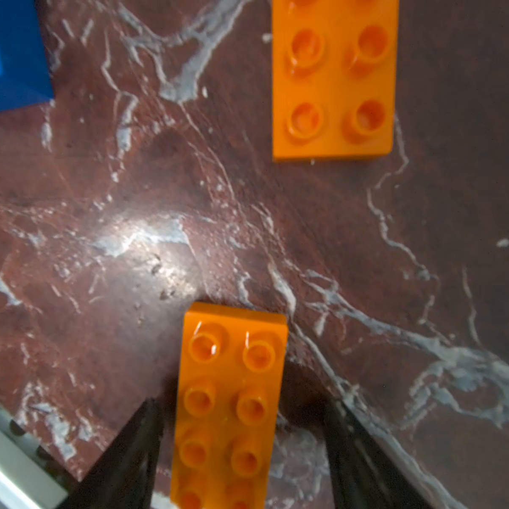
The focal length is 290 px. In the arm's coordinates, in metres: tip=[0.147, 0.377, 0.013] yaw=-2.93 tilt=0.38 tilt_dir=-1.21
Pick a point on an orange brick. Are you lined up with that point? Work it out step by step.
Orange brick: pixel (232, 375)
Going straight down, the gripper lands at: (242, 413)
Error right in the image ≈ -0.003 m
Error up in the image ≈ 0.016 m
Image right, in the arm's axes = (cos(yaw), sin(yaw)) = (cos(-2.93), sin(-2.93)) = (-0.978, -0.210)
Image up, in the arm's axes = (-sin(yaw), cos(yaw)) = (0.210, -0.978)
Move = error right × image right + error up × image up = -0.003 × (-0.978, -0.210) + 0.016 × (0.210, -0.978) = (0.006, -0.015) m
Target = tip + move = (0.147, 0.377) + (0.006, -0.015) = (0.153, 0.362) m
Distance to move = √(0.006² + (-0.015)²) = 0.016 m
Lined up (within 0.02 m)? 0.016 < 0.02, so yes
